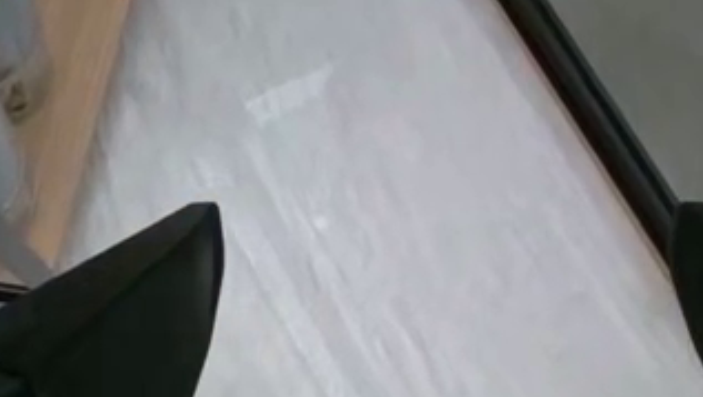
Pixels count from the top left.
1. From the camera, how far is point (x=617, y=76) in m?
1.546m.
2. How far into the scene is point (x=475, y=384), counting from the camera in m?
0.398m.
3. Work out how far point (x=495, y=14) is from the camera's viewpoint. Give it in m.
0.469m.
